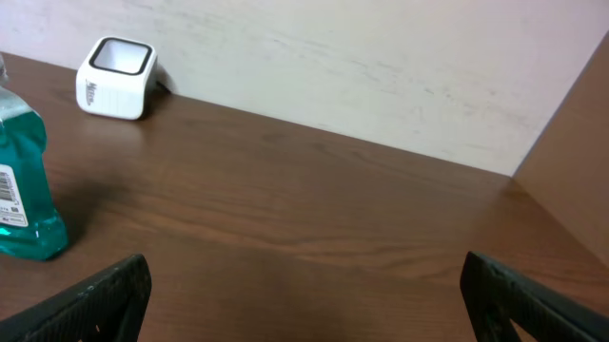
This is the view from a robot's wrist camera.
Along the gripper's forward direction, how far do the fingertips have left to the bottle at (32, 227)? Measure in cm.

approximately 11.2 cm

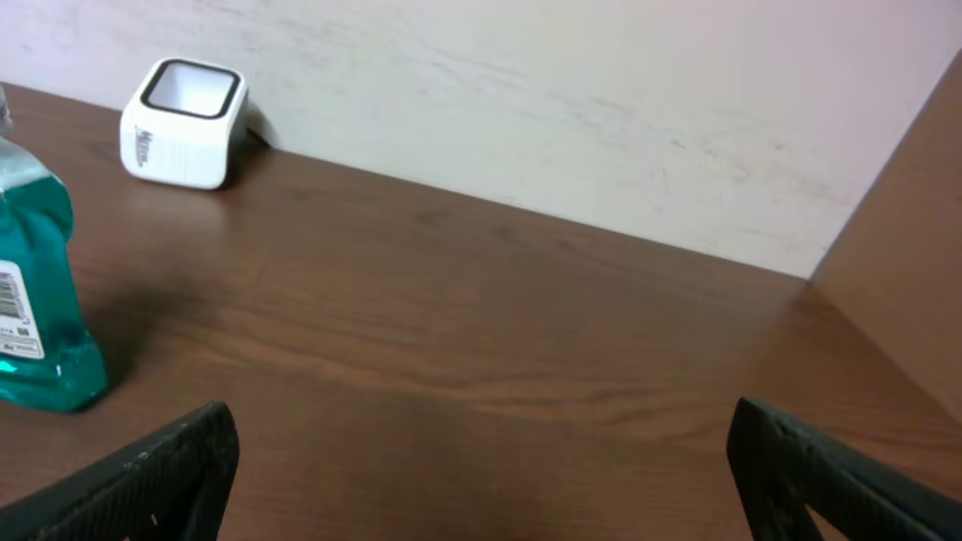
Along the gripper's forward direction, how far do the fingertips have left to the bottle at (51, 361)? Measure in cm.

approximately 11.2 cm

